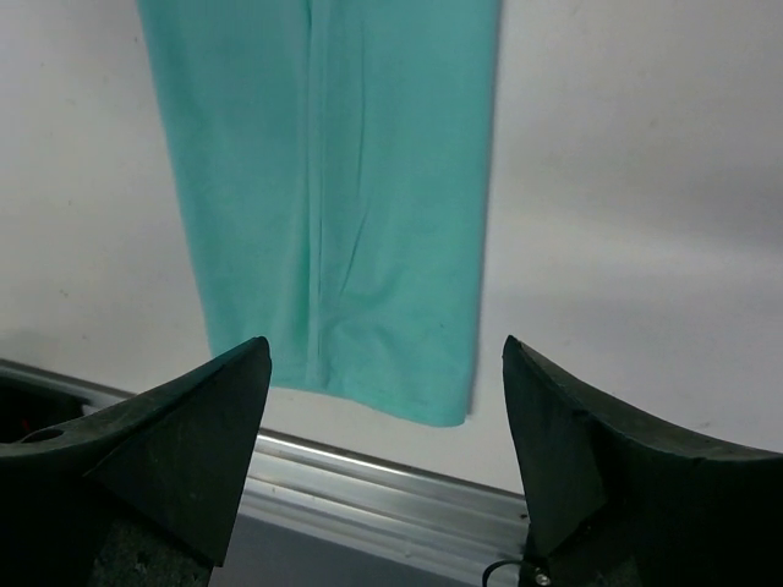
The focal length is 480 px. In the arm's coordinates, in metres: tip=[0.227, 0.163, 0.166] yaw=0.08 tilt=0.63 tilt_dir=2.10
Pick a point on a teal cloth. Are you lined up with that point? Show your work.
Teal cloth: at (327, 122)
Where the gripper would land if lowered vertically: (472, 245)
Gap right in the picture ~ -0.091 m
Gap up in the picture ~ 0.069 m
Picture right, in the arm's axes = (cos(yaw), sin(yaw)) = (cos(0.08), sin(0.08)) = (0.997, 0.080)
Picture up, in the arm's axes = (-sin(yaw), cos(yaw)) = (-0.080, 0.997)
Move = gap right * picture right + gap up * picture up = -0.091 * (0.997, 0.080) + 0.069 * (-0.080, 0.997) = (-0.096, 0.062) m
New position = tip + move = (0.227, 0.163) + (-0.096, 0.062) = (0.131, 0.225) m
Length of the move = sqrt((-0.096)**2 + 0.062**2) = 0.114 m
Lined up (within 0.02 m)? 0.114 >= 0.02, so no
